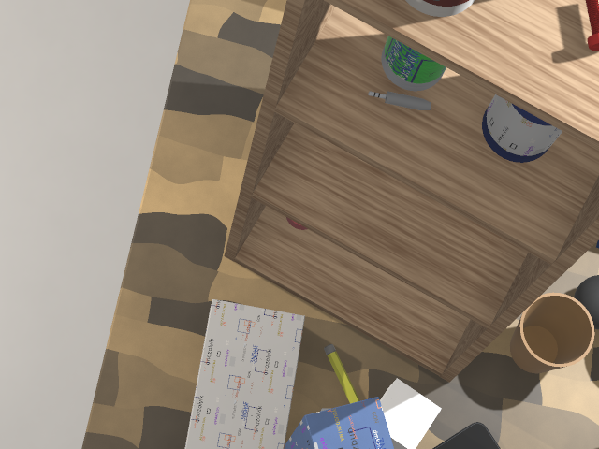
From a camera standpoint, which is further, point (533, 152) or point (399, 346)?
point (399, 346)

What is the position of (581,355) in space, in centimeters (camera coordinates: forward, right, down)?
(147.2, 27.6, 12.9)

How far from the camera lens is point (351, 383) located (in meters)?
1.516

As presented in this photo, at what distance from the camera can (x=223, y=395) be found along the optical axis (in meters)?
1.466

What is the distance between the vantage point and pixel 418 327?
1.537m

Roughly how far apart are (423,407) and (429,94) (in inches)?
16.41

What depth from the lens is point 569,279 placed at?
1.585m

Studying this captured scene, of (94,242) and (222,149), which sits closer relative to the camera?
(222,149)

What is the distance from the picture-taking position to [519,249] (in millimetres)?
1354

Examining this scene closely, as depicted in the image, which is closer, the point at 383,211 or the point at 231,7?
the point at 383,211

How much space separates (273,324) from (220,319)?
53 millimetres

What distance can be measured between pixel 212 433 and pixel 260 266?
0.186 metres

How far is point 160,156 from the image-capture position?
1573 millimetres

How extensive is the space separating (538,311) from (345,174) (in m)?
0.294

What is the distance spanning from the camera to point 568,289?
1.581 metres

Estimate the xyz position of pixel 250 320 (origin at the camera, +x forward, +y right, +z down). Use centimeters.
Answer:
(149.2, -4.9, 9.5)

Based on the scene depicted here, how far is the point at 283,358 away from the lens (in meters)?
1.484

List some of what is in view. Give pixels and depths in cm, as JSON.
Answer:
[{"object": "cube", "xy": [407, 414], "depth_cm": 146.6}, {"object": "pencil", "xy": [341, 373], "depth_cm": 151.5}]
